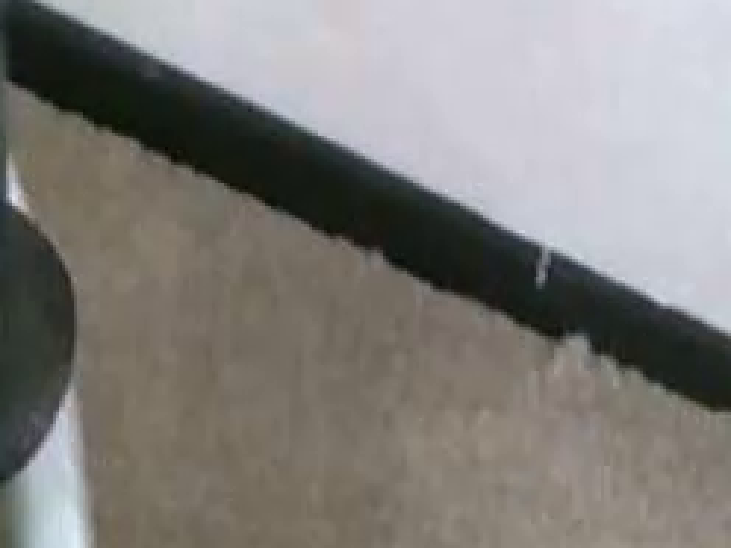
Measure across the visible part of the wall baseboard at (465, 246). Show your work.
Real span: about 4.6 cm
Edge pixels: (445, 291), (479, 219)
Span in pixels = sqrt((479 - 445)^2 + (291 - 219)^2) = 80 px
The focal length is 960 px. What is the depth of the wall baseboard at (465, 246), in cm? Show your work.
Distance from the camera = focal length * real span / span in pixels = 960 * 4.6 / 80 = 55.2 cm
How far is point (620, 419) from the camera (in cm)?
58.3
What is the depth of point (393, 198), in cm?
54.3
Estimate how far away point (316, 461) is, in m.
0.516
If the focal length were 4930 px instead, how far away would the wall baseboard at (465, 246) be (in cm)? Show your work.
Distance from the camera = focal length * real span / span in pixels = 4930 * 4.6 / 80 = 283.5 cm
